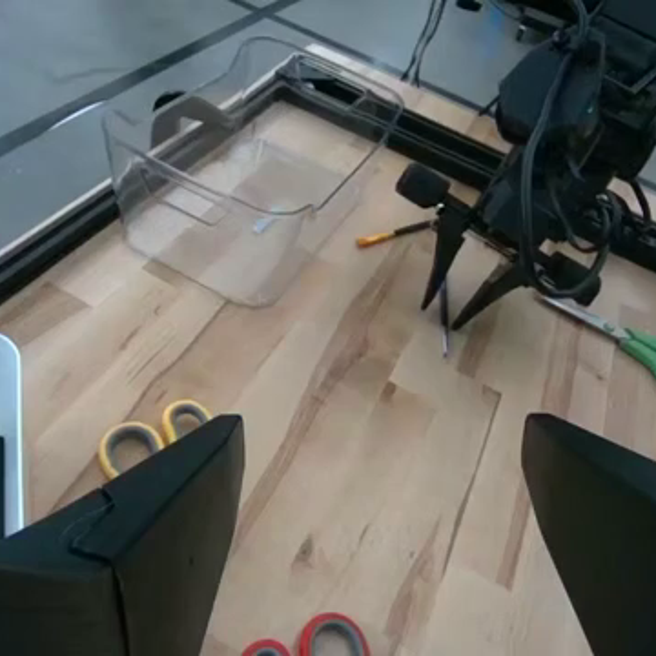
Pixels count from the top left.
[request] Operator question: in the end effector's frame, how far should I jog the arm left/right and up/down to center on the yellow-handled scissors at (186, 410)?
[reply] left by 11.0 cm; down by 12.8 cm
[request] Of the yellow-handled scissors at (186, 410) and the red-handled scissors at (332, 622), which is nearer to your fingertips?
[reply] red-handled scissors
